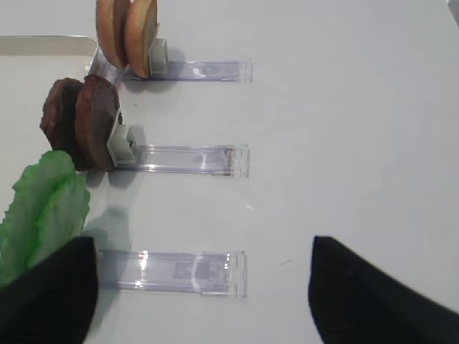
I need the offset from my fingertips to the lettuce holder at 172,271 along my own left/right, up/down and forward/back axes. Report lengths in cm.
2.5 cm left, 13.2 cm down, 18.6 cm forward
